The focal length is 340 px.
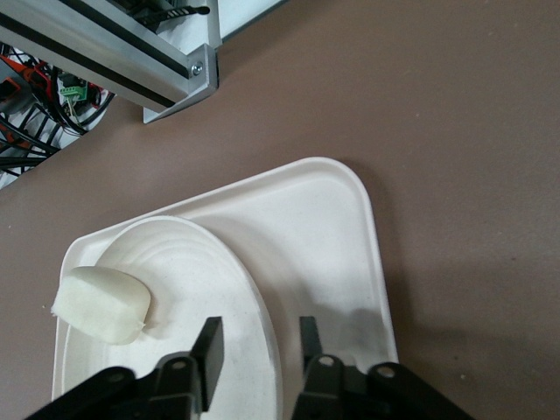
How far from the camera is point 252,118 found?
0.236 m

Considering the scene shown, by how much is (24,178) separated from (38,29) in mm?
333

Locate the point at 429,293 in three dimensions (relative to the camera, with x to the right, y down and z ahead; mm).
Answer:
(69, 38, 158)

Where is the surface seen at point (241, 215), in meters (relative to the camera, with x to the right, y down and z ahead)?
(-0.027, 0.003, 0.222)

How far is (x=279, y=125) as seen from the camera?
0.730 ft

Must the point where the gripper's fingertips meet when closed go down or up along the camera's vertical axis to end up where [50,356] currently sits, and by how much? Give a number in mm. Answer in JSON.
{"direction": "down", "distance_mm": 84}

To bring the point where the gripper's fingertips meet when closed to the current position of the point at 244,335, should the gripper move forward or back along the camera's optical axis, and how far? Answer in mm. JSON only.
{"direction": "forward", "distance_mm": 37}

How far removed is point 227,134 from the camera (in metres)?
0.247

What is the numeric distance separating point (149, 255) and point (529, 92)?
24.9 cm

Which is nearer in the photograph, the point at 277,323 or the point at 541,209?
the point at 541,209

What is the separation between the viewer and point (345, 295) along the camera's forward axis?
0.175m

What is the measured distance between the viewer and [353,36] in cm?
20.3

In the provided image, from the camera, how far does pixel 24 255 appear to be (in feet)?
1.320

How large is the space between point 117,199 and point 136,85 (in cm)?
11.4

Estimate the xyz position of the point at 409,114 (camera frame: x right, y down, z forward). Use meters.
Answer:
(0.067, -0.051, 0.177)

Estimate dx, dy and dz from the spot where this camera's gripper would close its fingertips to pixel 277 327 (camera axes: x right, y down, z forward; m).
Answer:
(0.008, 0.006, 0.029)

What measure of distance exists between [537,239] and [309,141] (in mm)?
126

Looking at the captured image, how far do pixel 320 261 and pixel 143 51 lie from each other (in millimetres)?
187

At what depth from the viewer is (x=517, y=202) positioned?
0.145 m

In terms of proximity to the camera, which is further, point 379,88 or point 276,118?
point 276,118

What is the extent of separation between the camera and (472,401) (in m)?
0.141

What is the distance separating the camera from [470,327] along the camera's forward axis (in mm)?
147

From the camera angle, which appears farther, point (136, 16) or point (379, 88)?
point (136, 16)

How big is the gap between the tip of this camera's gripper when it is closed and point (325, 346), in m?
0.037

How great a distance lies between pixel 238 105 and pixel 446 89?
0.456 feet

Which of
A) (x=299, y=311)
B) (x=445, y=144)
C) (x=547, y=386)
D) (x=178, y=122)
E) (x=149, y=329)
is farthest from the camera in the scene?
(x=178, y=122)

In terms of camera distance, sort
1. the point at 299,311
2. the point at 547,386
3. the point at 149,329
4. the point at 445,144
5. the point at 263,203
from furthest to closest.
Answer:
the point at 149,329, the point at 263,203, the point at 299,311, the point at 445,144, the point at 547,386
